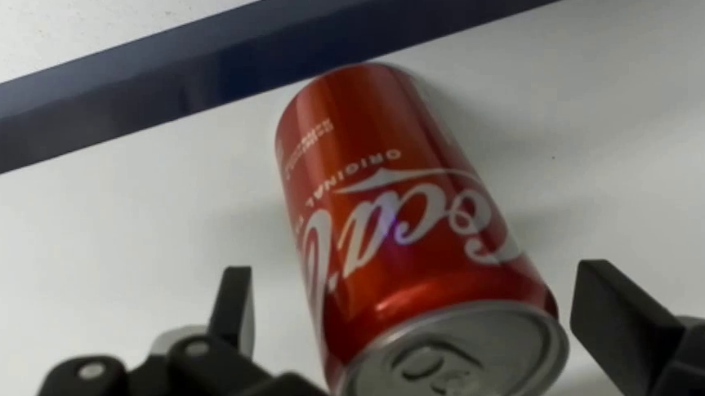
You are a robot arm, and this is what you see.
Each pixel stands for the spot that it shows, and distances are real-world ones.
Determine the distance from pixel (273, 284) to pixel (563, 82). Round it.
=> Approx. 13 cm.
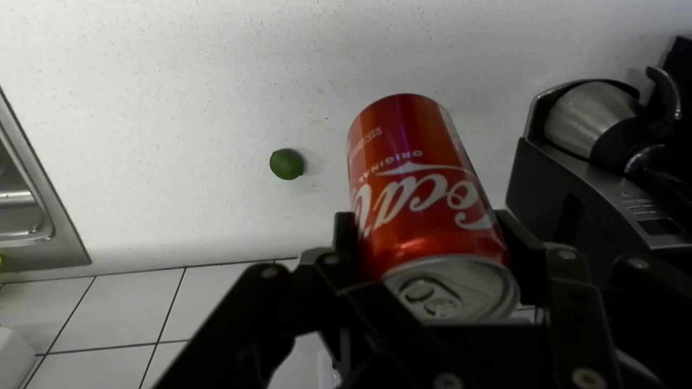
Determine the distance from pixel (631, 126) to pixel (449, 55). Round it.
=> Approx. 32 cm.
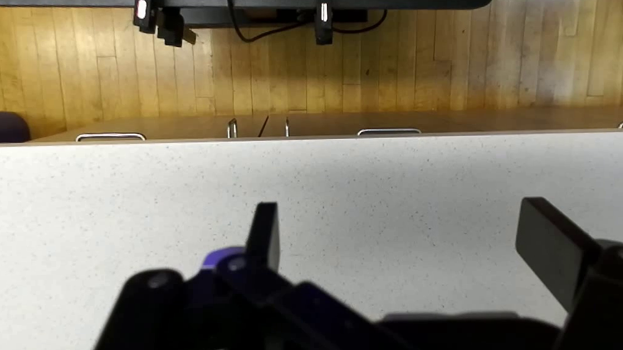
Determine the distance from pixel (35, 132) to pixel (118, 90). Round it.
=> Approx. 29 cm.
